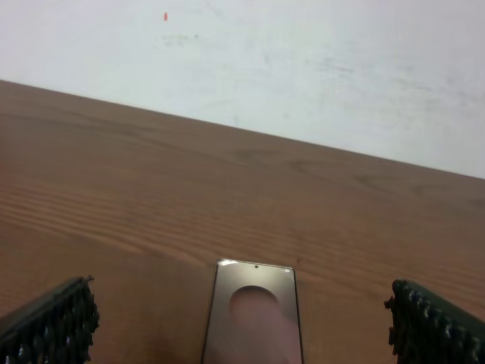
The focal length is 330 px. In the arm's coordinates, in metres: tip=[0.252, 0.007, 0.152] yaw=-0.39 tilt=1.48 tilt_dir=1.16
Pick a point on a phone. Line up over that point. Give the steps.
Phone: at (253, 313)
Where the gripper would land: below the image
Offset right in the image ≈ 0.032 m
Offset up in the image ≈ 0.118 m
Image right, in the arm's axes = (cos(yaw), sin(yaw)) = (cos(-0.39), sin(-0.39)) = (0.925, -0.380)
Image up, in the arm's axes = (-sin(yaw), cos(yaw)) = (0.380, 0.925)
Move = offset right × image right + offset up × image up = 0.032 × (0.925, -0.380) + 0.118 × (0.380, 0.925) = (0.074, 0.097) m
Target = tip + move = (0.252, 0.007) + (0.074, 0.097) = (0.326, 0.104) m
Length of the move = √(0.074² + 0.097²) = 0.122 m
Lined up before the move (within 0.02 m)? 0.122 ≥ 0.02, so no
